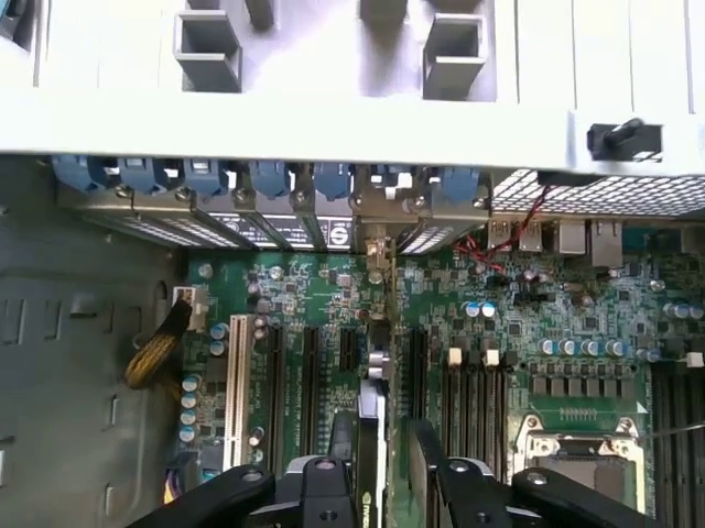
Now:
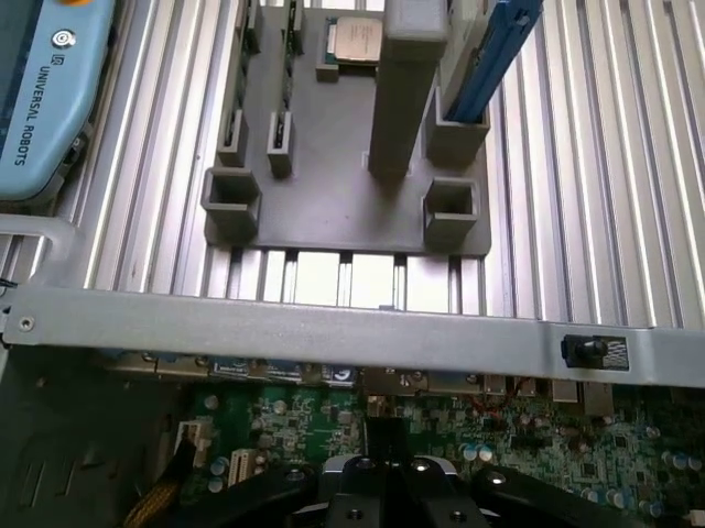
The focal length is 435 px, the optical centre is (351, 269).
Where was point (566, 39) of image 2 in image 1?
out of view
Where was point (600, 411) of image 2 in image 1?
[607, 262]
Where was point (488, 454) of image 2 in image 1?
[491, 310]
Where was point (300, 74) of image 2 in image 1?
out of view
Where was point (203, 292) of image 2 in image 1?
hidden
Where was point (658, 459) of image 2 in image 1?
[659, 310]
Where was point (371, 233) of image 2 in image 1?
[367, 89]
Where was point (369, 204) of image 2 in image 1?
[363, 56]
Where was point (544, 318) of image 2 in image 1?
hidden
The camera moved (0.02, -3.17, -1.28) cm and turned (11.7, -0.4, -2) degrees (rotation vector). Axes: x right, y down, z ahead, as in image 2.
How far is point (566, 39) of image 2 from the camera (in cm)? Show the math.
Match in image 1: out of view, so can't triangulate
Depth ≈ 38.0 cm
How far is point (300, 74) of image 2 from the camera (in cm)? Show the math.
Match in image 1: out of view, so can't triangulate
Depth ≈ 34.9 cm
